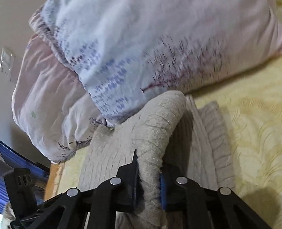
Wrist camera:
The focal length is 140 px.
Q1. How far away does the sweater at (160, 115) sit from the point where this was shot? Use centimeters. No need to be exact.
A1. ~12 cm.

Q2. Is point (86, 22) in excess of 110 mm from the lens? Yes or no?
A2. Yes.

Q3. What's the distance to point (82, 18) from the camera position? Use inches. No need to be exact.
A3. ~7 in.

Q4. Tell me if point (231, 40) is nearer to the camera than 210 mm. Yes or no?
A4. Yes.

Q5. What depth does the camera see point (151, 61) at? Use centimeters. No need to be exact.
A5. ~19 cm.

